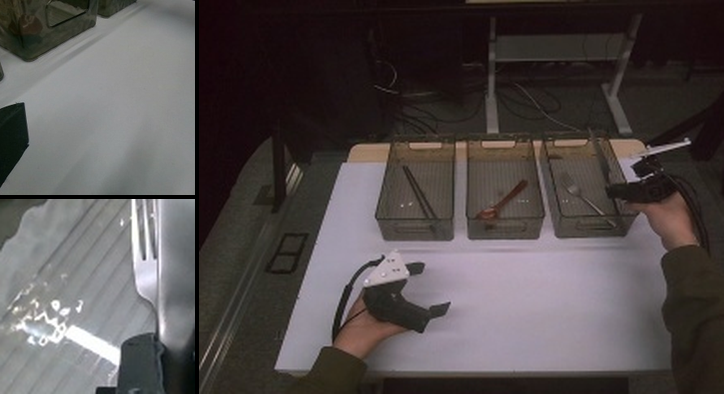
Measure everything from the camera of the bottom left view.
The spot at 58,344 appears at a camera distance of 199 mm.
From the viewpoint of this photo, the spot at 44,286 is 219 mm away.
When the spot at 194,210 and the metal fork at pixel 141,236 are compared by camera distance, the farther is the metal fork at pixel 141,236.
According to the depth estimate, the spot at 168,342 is 96 mm from the camera.
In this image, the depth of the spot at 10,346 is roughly 203 mm.
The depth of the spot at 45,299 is 214 mm.
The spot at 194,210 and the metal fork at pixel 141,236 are 142 mm apart.
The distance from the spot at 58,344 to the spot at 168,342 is 111 mm.
